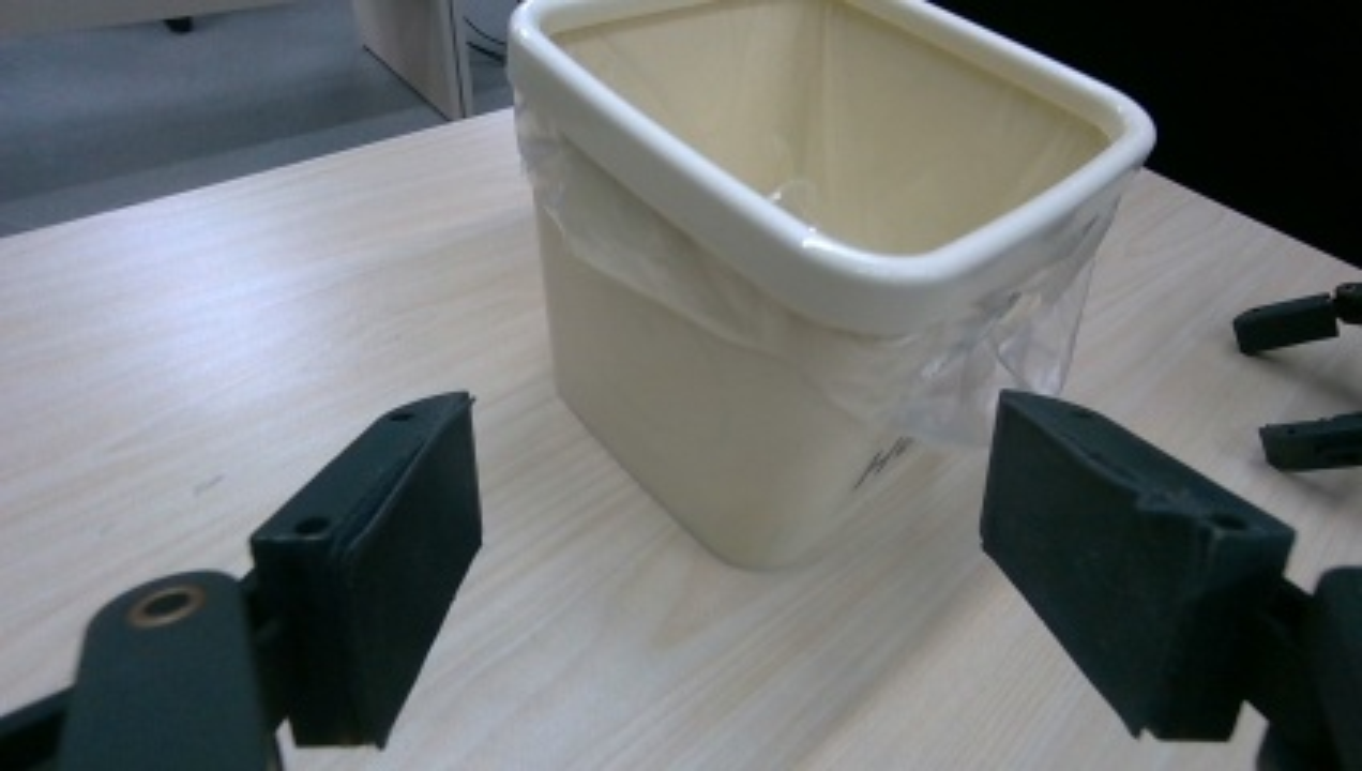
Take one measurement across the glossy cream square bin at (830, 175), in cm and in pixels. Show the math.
True span ≈ 18.3 cm
Edges: (547, 284), (1084, 284)
Span in pixels = 1084 - 547 = 537 px
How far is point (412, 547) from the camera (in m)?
0.076
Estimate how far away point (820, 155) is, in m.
0.319
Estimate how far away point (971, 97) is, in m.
0.256
